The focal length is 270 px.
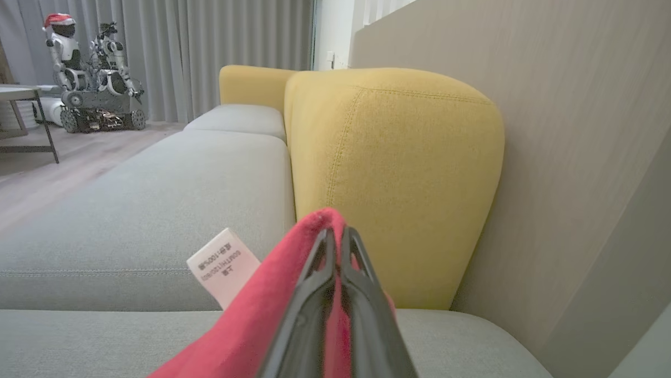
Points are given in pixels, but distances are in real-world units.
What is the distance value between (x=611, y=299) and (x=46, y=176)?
94.93 inches

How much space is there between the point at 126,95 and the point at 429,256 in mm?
3356

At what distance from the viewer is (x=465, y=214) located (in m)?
0.441

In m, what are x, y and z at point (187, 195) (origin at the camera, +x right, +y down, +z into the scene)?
(-0.349, 0.015, 0.645)

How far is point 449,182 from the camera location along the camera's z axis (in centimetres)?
41.2

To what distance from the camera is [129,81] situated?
9.010ft

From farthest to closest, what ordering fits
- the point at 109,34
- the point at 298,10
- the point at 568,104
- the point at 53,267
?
the point at 298,10 > the point at 109,34 > the point at 53,267 > the point at 568,104

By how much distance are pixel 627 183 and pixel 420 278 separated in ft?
1.005

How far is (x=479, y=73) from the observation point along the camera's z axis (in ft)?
1.816

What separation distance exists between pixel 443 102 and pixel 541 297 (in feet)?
1.048

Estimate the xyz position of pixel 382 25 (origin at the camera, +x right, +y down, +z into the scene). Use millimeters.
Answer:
(184, -632, 1116)

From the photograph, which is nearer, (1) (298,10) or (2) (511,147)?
(2) (511,147)

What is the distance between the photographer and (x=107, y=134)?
2.543 metres

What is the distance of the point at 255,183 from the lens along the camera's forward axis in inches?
30.99

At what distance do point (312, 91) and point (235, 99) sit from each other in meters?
2.157

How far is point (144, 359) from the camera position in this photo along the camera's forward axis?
262 millimetres

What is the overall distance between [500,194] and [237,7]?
3.507 metres

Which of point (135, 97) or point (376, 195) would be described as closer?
point (376, 195)

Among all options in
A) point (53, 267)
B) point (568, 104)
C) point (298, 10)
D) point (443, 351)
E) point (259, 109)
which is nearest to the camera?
point (443, 351)

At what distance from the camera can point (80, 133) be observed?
8.130 ft

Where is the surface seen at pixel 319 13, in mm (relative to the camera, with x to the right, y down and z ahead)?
(-153, -1727, 2835)

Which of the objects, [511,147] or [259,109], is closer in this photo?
[511,147]

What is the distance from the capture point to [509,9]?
19.06 inches
